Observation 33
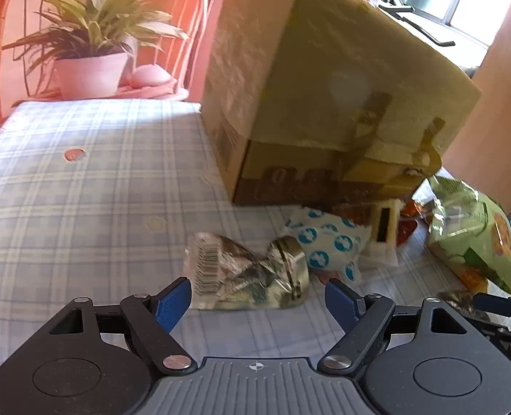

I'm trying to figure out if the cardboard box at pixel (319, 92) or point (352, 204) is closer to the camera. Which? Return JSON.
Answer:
{"value": "cardboard box at pixel (319, 92)"}
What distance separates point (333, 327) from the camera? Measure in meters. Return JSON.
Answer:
{"value_m": 0.20}
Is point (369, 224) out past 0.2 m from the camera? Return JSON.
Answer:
{"value": true}
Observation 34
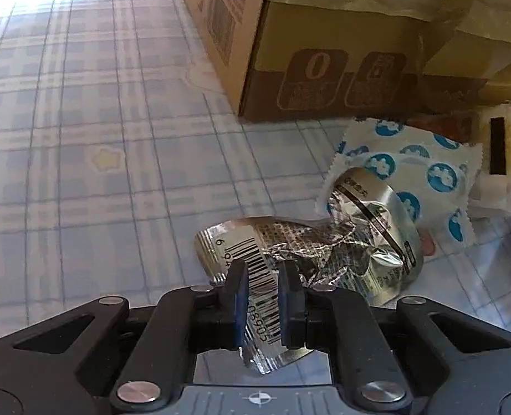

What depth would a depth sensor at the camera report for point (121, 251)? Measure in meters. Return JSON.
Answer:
{"value_m": 0.16}
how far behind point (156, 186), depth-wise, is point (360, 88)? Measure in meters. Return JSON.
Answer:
{"value_m": 0.04}
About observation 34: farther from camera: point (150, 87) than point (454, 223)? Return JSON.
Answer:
{"value": true}
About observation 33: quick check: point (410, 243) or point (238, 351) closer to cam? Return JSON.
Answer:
{"value": "point (238, 351)"}
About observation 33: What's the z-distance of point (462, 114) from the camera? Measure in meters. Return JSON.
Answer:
{"value_m": 0.25}
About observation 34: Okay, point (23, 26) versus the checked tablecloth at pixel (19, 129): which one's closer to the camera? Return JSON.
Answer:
{"value": "checked tablecloth at pixel (19, 129)"}
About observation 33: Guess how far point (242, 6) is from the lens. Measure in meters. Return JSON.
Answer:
{"value_m": 0.20}
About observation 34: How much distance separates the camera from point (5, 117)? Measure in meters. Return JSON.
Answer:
{"value_m": 0.19}
